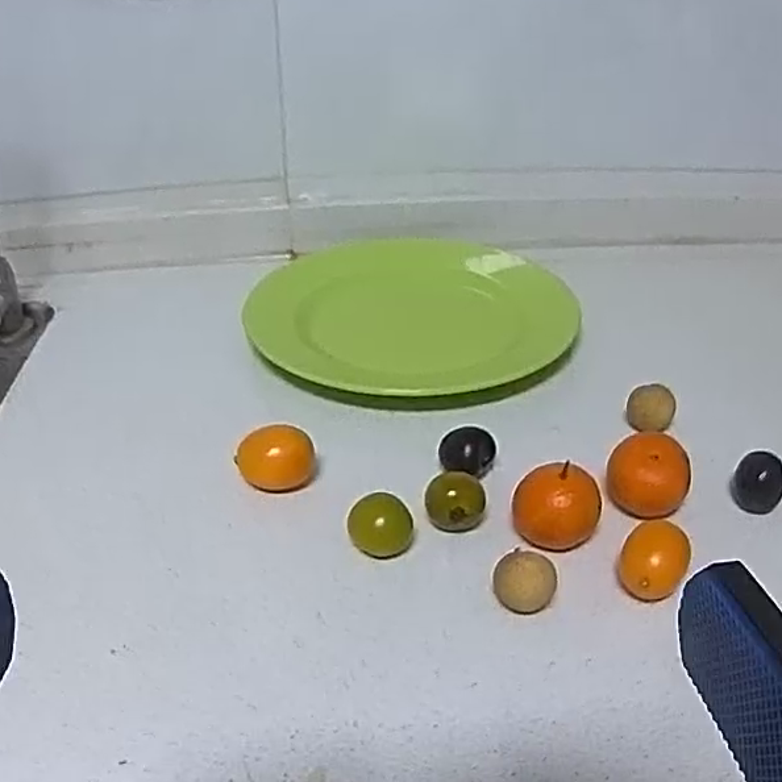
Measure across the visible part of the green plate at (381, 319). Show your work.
Real size ≈ 21.7 cm
Opposite edges: (242, 319), (579, 319)
Size in the image = 579 − 242 = 337 px
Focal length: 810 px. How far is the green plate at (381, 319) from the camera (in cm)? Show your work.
Depth = focal length × real size ÷ size in the image = 810 × 21.7 ÷ 337 = 52.2 cm
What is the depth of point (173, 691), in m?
0.286
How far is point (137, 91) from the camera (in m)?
0.602
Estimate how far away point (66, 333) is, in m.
0.555
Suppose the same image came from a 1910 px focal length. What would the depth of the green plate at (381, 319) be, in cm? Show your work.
Depth = focal length × real size ÷ size in the image = 1910 × 21.7 ÷ 337 = 123.0 cm
